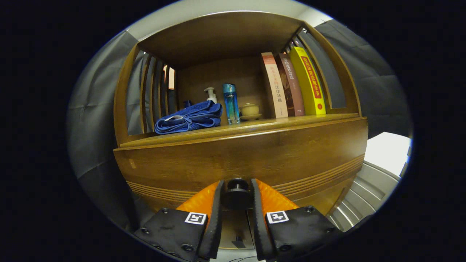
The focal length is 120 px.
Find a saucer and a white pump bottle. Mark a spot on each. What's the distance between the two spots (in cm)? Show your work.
Saucer: at (251, 117), depth ≈ 45.4 cm
White pump bottle: at (211, 95), depth ≈ 49.4 cm
Gap in the image plane ≈ 20.9 cm
Depth gap = 49.4 - 45.4 = 4.0 cm
Distance = √(gap in the image plane² + depth gap²) = √(20.9² + 4.0²) = 21.3 cm
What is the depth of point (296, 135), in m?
0.162
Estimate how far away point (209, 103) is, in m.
0.353
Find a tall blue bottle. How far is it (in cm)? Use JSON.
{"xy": [231, 104], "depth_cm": 47.8}
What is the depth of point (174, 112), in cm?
49.3
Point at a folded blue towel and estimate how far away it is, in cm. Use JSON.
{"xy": [189, 118], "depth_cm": 27.9}
